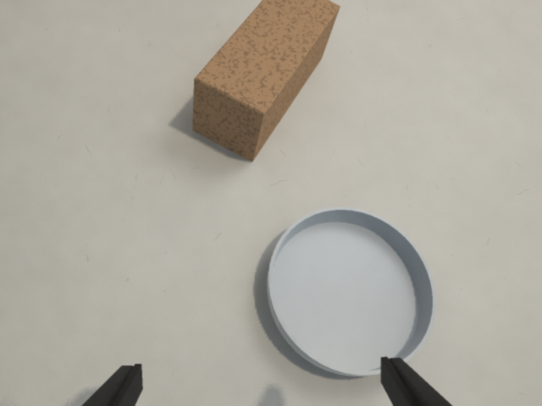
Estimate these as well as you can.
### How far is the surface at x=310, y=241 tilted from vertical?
about 90 degrees

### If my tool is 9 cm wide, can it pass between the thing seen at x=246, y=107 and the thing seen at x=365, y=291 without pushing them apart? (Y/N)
N

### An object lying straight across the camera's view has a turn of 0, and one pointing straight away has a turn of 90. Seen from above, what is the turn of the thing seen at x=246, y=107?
about 63 degrees

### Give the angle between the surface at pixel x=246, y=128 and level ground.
about 90 degrees

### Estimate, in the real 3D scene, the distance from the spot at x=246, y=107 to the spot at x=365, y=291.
about 11 cm

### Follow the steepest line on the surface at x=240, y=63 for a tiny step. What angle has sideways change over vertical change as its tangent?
about 90 degrees

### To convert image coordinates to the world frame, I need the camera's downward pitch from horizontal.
about 60 degrees

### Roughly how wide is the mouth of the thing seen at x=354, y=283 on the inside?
about 8 cm

